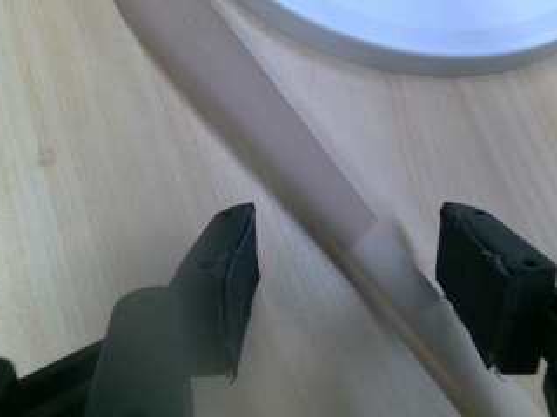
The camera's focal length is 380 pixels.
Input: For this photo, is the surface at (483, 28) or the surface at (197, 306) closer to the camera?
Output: the surface at (197, 306)
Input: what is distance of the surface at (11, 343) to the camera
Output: 115 mm
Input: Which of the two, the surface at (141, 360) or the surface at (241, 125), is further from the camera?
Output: the surface at (241, 125)
